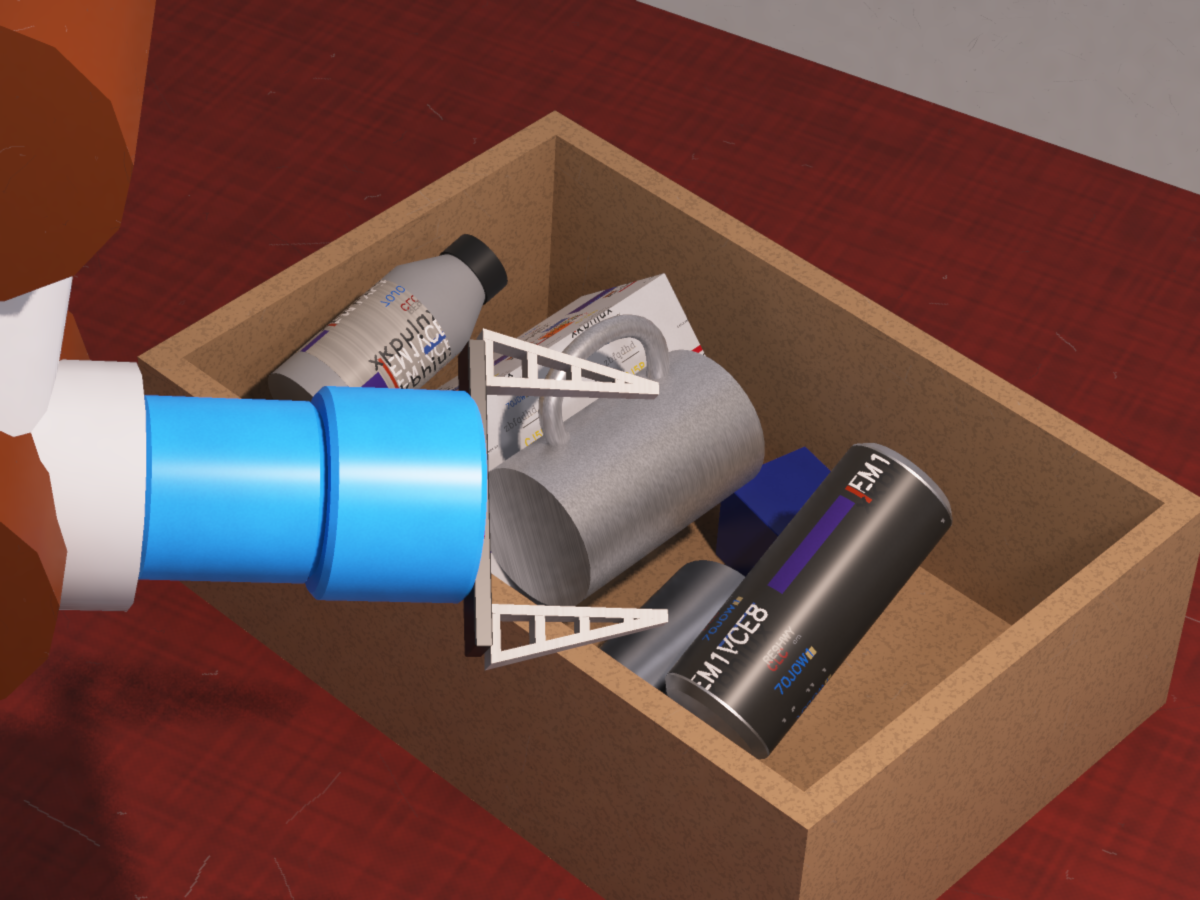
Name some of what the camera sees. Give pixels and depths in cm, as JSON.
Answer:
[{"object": "can", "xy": [811, 598], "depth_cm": 139.2}, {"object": "bottle", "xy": [398, 326], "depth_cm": 148.2}]

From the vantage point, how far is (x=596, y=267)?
1639 millimetres

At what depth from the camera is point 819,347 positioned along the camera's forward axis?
155.1 centimetres

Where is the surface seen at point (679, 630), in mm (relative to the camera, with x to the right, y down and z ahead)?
(33, 75, 1439)

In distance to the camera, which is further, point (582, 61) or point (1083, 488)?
point (582, 61)

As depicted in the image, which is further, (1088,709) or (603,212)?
(603,212)

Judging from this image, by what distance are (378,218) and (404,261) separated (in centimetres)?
2.5

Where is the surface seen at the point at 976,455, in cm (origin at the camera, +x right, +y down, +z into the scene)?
(16.5, 0.2, 151.1)

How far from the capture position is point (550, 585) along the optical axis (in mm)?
1449

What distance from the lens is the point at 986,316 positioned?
171.7cm

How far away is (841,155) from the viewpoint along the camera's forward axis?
5.942 ft

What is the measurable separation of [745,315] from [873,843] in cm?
31.6

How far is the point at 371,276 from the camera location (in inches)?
61.30

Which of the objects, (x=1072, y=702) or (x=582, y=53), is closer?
(x=1072, y=702)

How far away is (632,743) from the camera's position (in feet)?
4.43

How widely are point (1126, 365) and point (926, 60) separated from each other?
127.1 cm

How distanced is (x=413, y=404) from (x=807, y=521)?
1.076 feet

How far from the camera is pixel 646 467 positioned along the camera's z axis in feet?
4.72
